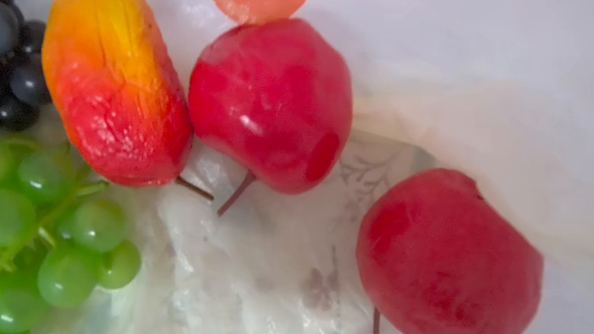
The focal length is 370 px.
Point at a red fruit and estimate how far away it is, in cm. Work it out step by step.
Location: (451, 270)
Edge pixels: (390, 321), (502, 218)
Span in the image = sqrt((502 - 390)**2 + (321 - 218)**2) = 152 px
Real span ~ 5.1 cm
Depth = focal length * real span / span in the image = 370 * 5.1 / 152 = 12.4 cm
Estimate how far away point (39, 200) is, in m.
0.13
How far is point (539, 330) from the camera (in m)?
0.17
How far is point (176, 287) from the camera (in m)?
0.16
